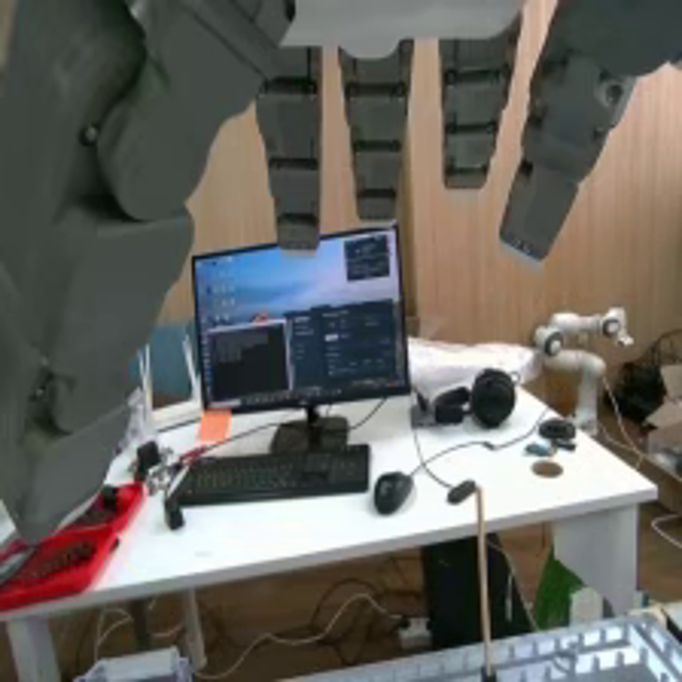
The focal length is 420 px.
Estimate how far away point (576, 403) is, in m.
2.90
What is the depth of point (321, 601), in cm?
176.4
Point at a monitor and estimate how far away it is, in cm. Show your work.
Pixel: (275, 327)
Edge pixels: (200, 340), (403, 320)
Apparent size = sqrt((403 - 200)^2 + (340 - 320)^2) = 204 px
Real size: about 53.5 cm
Depth = focal length * real size / apparent size = 420 * 53.5 / 204 = 110.1 cm
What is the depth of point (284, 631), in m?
1.65
